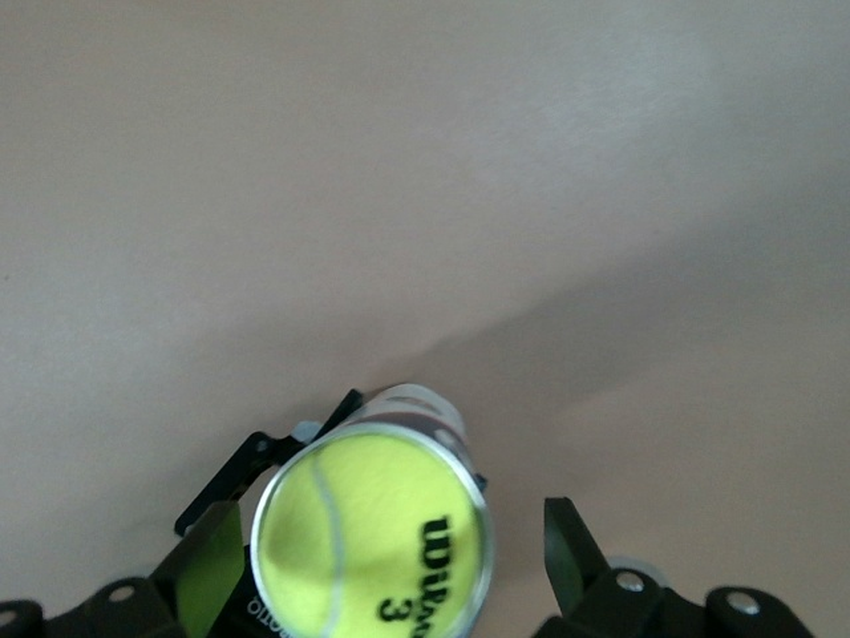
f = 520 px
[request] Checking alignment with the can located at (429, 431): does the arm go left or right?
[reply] Confirmed: right.
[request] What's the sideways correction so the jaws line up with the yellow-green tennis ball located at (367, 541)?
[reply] 0.9 cm to the left, roughly.
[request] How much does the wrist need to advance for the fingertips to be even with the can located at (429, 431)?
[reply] 2.4 cm more.
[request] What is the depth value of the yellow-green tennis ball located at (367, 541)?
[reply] Maybe 16.4 cm.
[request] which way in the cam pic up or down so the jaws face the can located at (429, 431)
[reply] Up, as the camera sees it.
